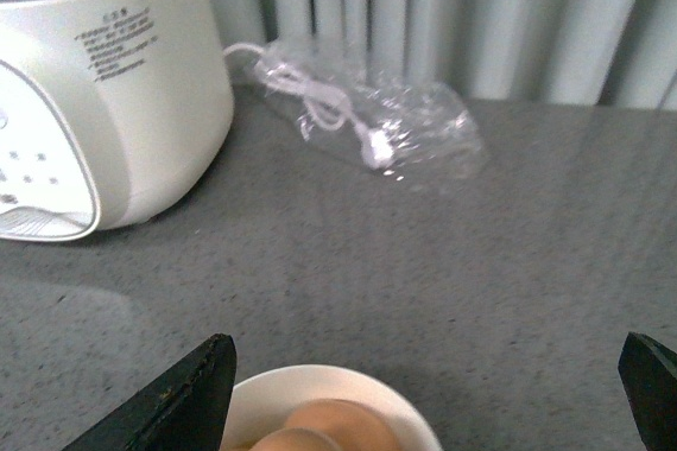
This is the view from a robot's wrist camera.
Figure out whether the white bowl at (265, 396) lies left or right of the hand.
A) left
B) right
A) left
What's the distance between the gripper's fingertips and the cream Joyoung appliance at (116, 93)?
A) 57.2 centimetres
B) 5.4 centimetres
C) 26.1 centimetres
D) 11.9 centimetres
C) 26.1 centimetres
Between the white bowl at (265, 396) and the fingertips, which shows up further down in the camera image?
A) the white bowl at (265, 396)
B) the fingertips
A) the white bowl at (265, 396)
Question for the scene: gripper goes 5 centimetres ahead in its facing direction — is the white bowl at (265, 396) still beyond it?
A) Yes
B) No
A) Yes
